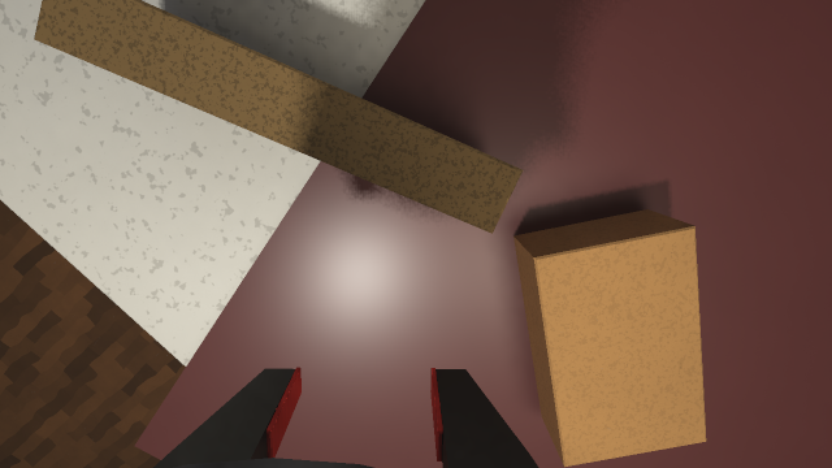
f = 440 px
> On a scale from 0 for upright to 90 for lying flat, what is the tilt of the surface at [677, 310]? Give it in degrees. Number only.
90
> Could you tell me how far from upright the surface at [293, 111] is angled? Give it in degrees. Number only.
90
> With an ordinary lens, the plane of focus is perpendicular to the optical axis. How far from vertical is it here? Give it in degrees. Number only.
76
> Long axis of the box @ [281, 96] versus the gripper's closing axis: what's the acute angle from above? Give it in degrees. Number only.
22
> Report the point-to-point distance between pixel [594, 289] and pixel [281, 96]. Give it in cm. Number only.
13.4
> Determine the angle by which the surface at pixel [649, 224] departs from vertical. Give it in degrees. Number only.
0
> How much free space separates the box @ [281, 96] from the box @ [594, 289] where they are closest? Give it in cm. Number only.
2.7
